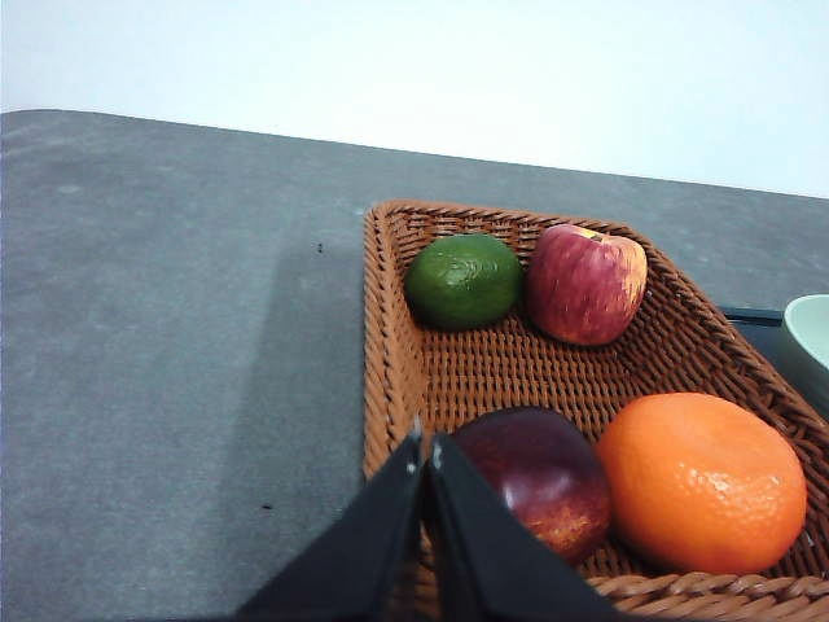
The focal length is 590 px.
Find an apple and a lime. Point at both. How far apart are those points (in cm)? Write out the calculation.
Apple: pixel (586, 283), depth ≈ 33.7 cm
Lime: pixel (464, 280), depth ≈ 33.8 cm
Offset in the image plane ≈ 7.0 cm
Depth offset = 33.8 - 33.7 = 0.1 cm
Straight-line distance = √(offset in the image plane² + depth offset²) = √(7.0² + 0.1²) = 7.0 cm
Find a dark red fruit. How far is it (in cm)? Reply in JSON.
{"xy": [538, 477], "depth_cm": 19.7}
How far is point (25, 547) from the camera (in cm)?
22.1
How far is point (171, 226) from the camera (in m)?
0.462
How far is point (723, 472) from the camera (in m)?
0.211
